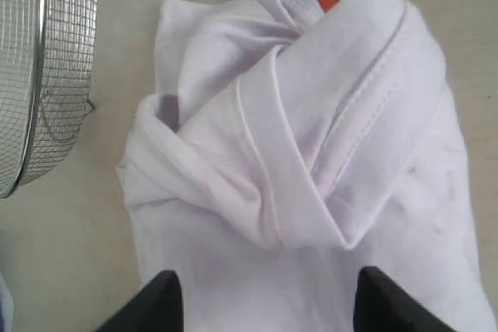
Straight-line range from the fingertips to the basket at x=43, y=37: 26 cm.
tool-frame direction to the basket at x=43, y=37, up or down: Up.
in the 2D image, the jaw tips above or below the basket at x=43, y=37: Below.
